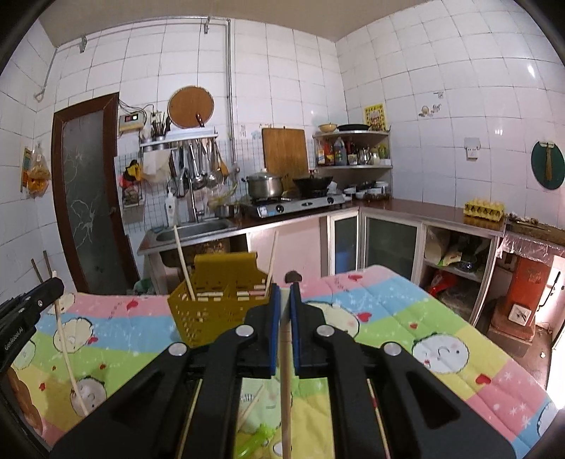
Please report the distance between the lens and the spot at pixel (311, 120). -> ~1944 millimetres
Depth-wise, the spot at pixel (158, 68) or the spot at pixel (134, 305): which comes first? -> the spot at pixel (134, 305)
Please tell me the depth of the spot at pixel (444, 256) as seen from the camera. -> ~1154 millimetres
